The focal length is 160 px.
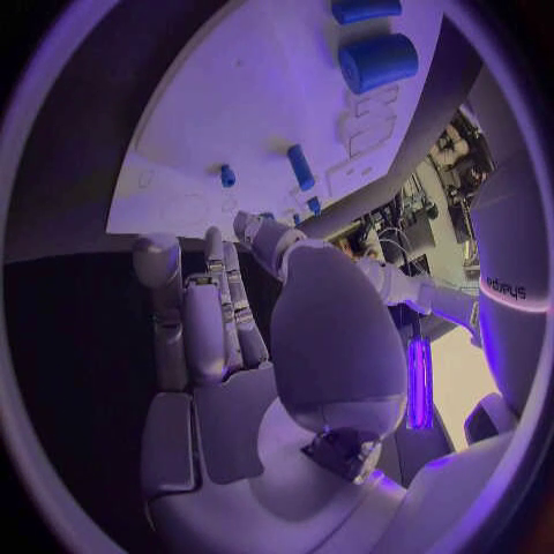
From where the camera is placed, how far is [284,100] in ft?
0.316

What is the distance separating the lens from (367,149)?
0.600 feet

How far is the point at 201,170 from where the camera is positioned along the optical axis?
127 millimetres

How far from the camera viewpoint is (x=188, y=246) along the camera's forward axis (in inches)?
10.97

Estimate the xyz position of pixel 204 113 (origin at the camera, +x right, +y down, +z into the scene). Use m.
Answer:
(-0.050, -0.094, 0.082)

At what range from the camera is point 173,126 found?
0.077m

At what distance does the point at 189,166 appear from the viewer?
11.6 centimetres

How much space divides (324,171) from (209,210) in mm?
180

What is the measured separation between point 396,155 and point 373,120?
0.202m

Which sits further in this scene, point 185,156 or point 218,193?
point 218,193

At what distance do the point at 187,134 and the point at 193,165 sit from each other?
3.0 cm

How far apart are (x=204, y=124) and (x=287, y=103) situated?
0.069 meters

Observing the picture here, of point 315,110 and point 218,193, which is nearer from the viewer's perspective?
point 315,110

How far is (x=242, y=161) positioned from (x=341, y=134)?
12.2cm

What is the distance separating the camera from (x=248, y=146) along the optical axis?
0.416 ft

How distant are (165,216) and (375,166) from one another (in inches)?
14.63

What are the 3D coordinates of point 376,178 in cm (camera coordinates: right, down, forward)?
(25.7, -19.4, 30.8)

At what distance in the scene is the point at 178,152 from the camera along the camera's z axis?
0.098 m

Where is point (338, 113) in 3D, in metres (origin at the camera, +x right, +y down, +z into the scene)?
(0.068, -0.136, 0.120)

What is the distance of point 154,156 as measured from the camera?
8.7 cm

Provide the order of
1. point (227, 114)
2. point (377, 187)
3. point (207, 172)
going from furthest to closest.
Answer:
point (377, 187), point (207, 172), point (227, 114)

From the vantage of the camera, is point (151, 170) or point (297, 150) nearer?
point (151, 170)

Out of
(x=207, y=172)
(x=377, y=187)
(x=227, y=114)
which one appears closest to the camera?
(x=227, y=114)
